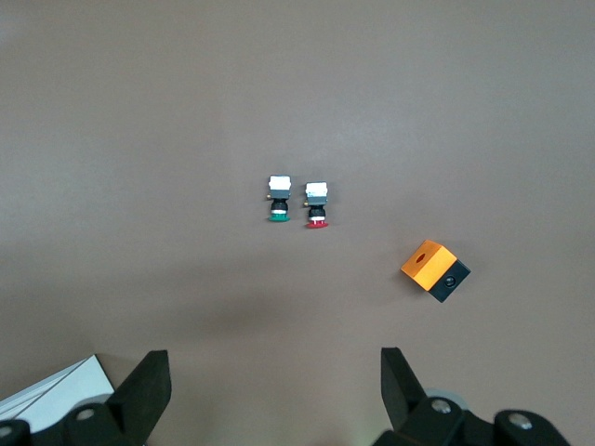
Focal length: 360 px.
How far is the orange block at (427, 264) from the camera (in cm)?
56.8
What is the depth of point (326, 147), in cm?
63.2
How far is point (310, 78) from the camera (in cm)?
61.7
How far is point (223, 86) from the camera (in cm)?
61.8
